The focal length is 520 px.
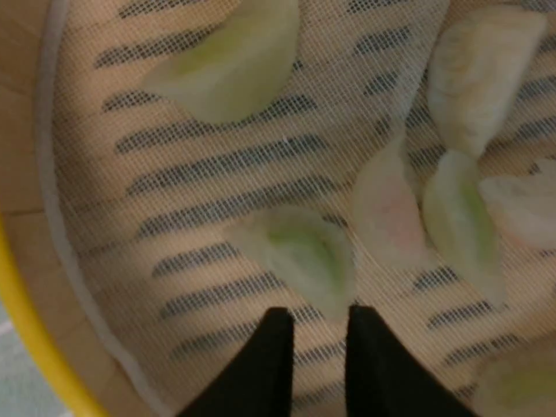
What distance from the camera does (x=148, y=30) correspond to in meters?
0.17

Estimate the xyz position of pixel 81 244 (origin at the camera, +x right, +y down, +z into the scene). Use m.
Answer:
(-0.062, 0.011, 0.172)

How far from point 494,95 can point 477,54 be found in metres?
0.01

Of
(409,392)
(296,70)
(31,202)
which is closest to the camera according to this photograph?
(409,392)

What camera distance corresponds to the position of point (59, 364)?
0.13m

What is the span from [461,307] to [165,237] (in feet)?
0.35

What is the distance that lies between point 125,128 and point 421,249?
0.353 ft

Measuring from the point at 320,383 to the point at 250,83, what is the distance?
103 millimetres

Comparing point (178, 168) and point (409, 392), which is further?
point (178, 168)

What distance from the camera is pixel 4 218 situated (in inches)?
5.42

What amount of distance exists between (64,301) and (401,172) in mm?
109

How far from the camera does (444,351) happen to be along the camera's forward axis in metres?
0.18

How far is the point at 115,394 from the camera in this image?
0.480 feet

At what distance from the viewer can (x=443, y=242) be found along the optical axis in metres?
0.18

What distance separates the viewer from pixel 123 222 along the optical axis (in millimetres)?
174

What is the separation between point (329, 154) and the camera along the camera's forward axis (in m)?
0.18

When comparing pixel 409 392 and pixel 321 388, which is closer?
pixel 409 392

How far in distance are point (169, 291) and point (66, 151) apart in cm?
5.5

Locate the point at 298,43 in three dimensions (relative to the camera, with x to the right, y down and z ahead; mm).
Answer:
(7, -55, 176)

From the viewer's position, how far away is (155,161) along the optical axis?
175mm

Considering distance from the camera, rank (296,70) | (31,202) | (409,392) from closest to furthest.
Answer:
(409,392) < (31,202) < (296,70)

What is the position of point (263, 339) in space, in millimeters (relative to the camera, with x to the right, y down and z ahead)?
(-3, 24, 97)
